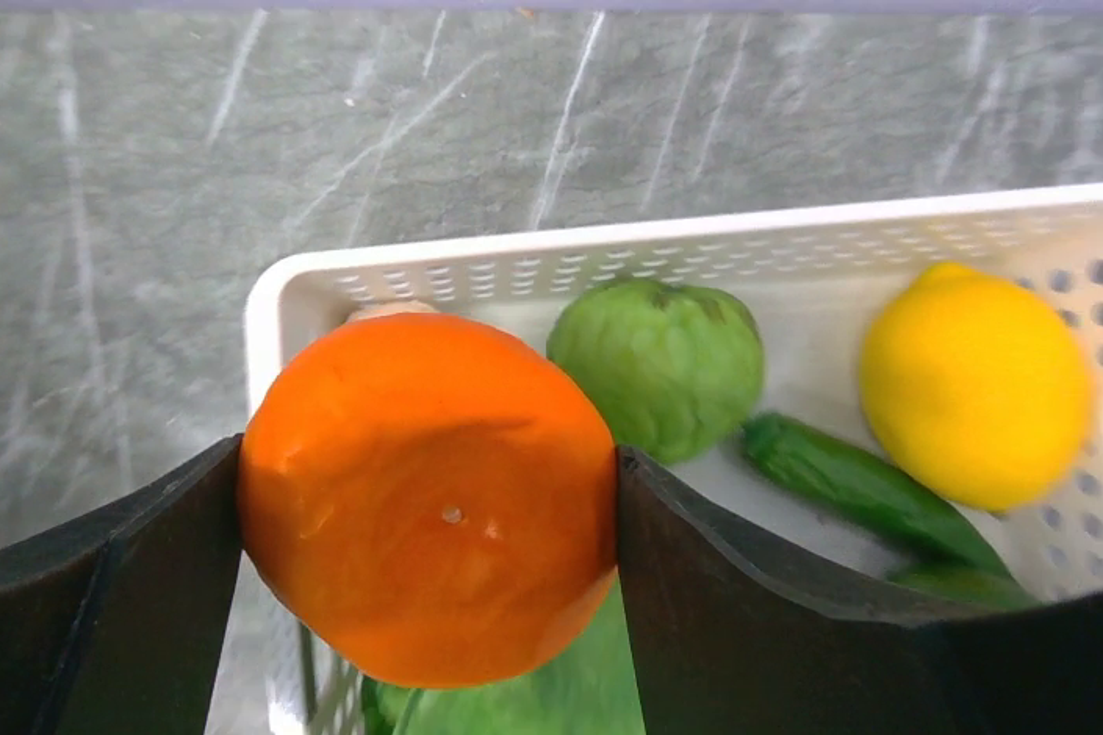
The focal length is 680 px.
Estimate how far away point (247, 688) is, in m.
0.288
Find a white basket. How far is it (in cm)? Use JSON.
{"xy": [812, 265], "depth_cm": 26.0}
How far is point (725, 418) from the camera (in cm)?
22.2
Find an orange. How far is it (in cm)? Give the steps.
Pixel: (429, 454)
Edges: (238, 500), (614, 500)
Span in pixels = 614 - 238 = 376 px
Actual span ≈ 7.3 cm
Depth = focal length · actual span / span in pixels = 680 · 7.3 / 376 = 13.2 cm
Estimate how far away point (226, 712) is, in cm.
28.8
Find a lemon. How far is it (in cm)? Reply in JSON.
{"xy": [978, 379], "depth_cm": 22.4}
